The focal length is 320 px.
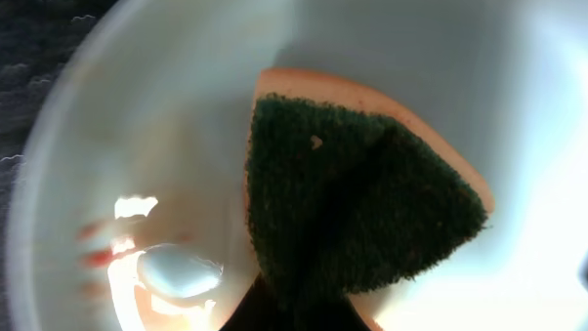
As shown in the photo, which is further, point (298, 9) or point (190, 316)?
point (190, 316)

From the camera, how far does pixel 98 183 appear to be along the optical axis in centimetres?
9.9

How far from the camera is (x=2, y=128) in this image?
8.0 cm

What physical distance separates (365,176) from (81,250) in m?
0.094

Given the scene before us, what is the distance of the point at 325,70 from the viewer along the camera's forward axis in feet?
0.320

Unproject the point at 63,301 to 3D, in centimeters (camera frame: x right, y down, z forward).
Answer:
(-7.7, 4.5, 10.5)

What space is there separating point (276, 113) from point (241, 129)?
1.4 centimetres

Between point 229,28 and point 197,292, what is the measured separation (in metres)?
0.086

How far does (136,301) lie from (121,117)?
62mm

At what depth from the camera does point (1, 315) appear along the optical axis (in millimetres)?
94

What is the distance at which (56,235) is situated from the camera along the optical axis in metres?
0.098

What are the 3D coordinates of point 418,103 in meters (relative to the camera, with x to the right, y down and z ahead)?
(0.041, -0.020, 0.103)

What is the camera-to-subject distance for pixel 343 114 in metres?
0.097

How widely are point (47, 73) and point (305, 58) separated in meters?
0.068

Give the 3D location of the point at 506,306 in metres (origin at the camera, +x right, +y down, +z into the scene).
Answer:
(0.081, 0.054, 0.120)

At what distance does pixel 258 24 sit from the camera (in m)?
0.090

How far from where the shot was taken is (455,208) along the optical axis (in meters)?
0.106

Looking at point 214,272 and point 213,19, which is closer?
point 213,19

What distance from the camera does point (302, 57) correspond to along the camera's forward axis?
95 mm

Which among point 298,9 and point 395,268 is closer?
point 298,9
